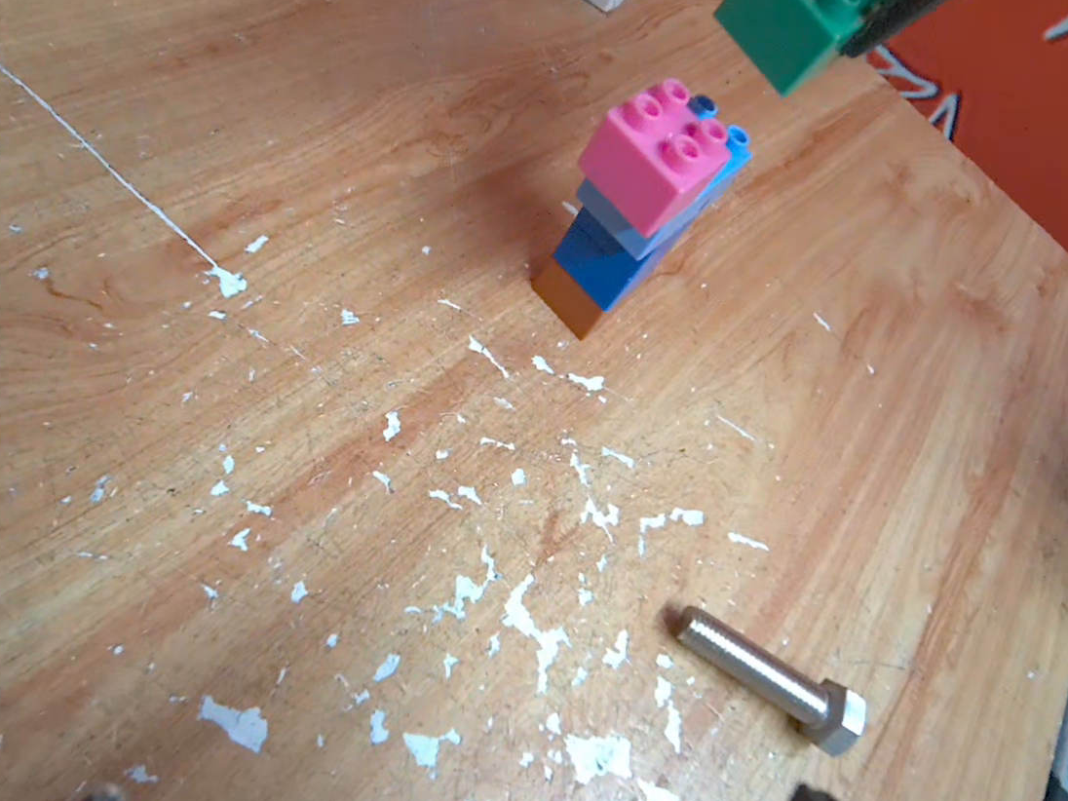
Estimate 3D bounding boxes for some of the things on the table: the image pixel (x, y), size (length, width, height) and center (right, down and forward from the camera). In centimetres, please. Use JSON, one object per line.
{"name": "metal hex bolt", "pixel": [832, 715], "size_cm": [6.7, 1.7, 2.2], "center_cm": [7.9, 9.0, 23.3]}

